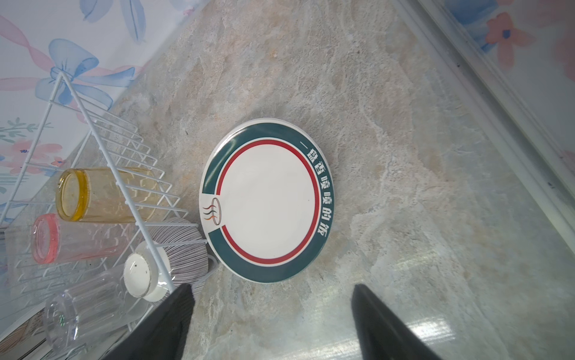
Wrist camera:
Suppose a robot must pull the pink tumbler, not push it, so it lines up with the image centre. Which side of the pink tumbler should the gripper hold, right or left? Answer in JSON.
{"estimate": "right"}

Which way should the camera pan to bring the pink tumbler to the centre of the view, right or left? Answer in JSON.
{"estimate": "left"}

